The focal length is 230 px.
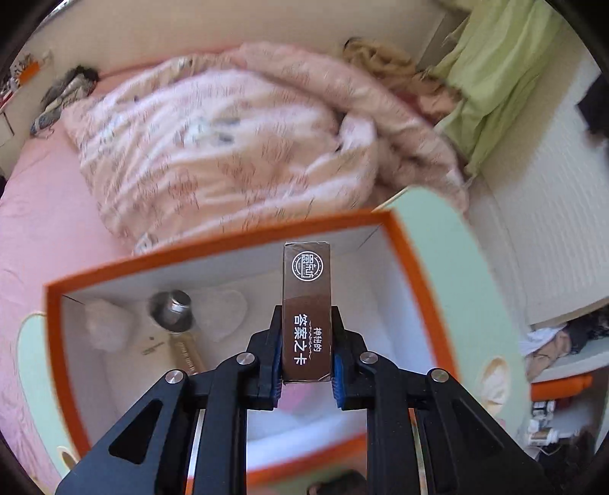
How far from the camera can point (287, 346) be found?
8.5cm

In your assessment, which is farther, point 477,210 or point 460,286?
point 477,210

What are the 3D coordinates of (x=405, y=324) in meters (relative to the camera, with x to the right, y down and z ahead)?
(0.075, 0.052, 0.157)

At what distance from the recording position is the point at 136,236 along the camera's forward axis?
0.288 m

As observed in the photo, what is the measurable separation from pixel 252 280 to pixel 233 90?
262 mm

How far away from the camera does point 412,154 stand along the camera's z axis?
1.026ft

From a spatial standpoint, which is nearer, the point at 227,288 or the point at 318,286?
the point at 318,286

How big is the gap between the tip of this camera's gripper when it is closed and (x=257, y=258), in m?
0.050

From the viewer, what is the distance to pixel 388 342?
6.93 inches

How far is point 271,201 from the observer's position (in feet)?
0.787

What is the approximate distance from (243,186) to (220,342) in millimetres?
171

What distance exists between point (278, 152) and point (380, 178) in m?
0.191

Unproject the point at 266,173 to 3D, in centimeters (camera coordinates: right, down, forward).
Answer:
(-4.4, -9.5, 25.8)

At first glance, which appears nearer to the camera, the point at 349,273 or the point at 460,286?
the point at 349,273

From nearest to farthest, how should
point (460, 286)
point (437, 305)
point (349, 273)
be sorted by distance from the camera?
point (437, 305), point (349, 273), point (460, 286)

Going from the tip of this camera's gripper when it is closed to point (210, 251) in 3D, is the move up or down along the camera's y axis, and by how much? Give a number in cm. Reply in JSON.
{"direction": "up", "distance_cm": 3.7}

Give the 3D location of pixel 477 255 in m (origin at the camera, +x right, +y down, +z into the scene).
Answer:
(0.226, 0.001, 0.244)

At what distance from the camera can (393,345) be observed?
0.568 feet

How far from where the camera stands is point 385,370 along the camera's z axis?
7.1 cm

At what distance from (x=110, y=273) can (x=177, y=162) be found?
16.7 centimetres

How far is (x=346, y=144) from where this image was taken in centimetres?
25.7

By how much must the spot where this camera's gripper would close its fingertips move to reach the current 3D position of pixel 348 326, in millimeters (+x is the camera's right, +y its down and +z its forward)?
(35, 22, 47)

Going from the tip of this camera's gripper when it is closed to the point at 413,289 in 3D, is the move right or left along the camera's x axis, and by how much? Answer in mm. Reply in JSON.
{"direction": "right", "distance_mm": 74}

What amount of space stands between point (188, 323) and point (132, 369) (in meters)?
0.064

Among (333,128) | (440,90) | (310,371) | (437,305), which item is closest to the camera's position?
(310,371)

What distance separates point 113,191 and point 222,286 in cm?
27.1

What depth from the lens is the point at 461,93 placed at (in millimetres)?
396
